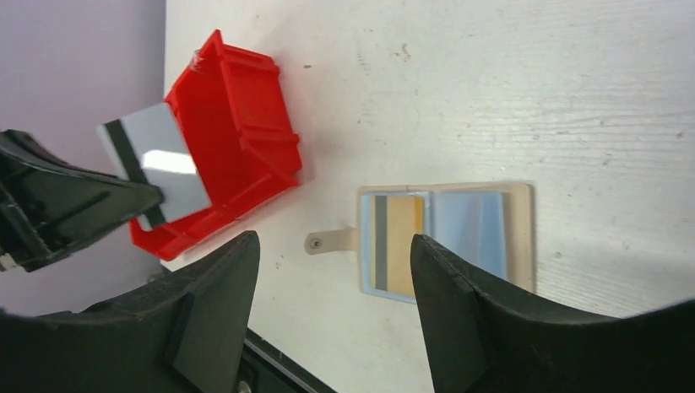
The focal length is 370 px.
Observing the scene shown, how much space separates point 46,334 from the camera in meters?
0.04

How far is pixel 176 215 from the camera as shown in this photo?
0.28 meters

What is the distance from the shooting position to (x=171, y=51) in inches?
25.12

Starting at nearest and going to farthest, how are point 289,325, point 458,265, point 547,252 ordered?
point 458,265, point 547,252, point 289,325

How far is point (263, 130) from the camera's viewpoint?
37.7 centimetres

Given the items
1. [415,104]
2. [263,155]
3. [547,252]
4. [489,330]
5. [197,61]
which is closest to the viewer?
[489,330]

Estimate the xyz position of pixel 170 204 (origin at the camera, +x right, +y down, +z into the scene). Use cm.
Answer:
(-13.5, 0.6, 27.6)

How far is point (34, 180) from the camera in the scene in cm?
24.5

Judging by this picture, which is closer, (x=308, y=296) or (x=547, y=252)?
(x=547, y=252)

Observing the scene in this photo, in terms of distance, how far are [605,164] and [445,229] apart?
0.381ft

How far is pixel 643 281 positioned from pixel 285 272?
34.3cm

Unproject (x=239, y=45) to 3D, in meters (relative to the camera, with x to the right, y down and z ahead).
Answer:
(-0.147, -0.205, 0.491)

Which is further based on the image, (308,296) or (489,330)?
(308,296)

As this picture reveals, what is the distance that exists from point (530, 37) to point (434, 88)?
7.7 centimetres

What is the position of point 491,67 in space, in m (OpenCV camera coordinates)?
(0.106, -0.096, 0.270)

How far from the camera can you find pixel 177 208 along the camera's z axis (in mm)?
277

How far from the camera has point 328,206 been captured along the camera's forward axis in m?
0.39

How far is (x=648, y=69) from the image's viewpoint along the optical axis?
21.1 centimetres

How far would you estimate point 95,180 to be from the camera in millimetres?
257

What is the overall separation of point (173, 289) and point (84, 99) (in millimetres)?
703

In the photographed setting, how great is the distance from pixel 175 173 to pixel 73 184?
68mm

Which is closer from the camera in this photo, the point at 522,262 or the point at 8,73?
the point at 522,262

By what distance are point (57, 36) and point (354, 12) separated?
0.53m
